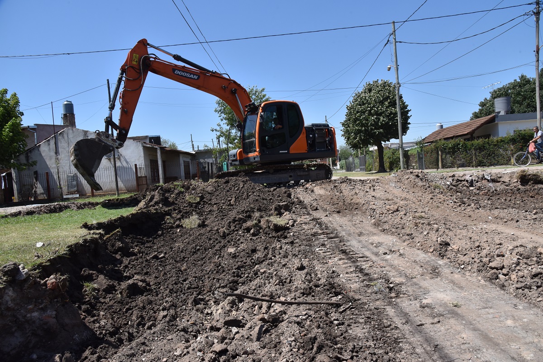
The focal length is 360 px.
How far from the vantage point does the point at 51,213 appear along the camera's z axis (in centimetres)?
1117

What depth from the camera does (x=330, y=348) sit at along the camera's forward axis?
3.20m

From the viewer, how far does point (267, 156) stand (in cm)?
1184

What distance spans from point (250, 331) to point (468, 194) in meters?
8.17

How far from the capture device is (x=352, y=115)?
29594 millimetres

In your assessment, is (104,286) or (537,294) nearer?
(537,294)

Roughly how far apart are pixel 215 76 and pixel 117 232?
7.11 m

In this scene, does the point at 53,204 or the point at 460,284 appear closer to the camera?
the point at 460,284

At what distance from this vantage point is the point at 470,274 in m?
4.54

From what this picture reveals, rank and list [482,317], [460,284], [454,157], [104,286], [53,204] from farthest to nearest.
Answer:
[454,157] > [53,204] > [104,286] > [460,284] > [482,317]

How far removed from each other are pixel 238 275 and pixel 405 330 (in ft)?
8.95

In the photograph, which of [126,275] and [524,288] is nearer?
[524,288]

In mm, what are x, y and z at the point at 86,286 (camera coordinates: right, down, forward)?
(-2596, 1477, 5086)

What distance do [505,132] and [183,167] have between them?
26933mm

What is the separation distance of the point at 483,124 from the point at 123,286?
33.5m

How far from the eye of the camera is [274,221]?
733 cm

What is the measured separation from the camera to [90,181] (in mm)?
9828

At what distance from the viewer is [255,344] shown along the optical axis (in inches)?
139

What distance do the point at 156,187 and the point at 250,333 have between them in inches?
400

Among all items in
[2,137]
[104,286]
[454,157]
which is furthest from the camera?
[454,157]

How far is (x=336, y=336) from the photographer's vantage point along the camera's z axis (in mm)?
3371

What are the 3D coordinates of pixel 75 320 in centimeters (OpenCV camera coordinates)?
(-236, 168, 438)

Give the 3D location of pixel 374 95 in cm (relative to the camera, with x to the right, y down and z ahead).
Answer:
(820, -681, 2891)
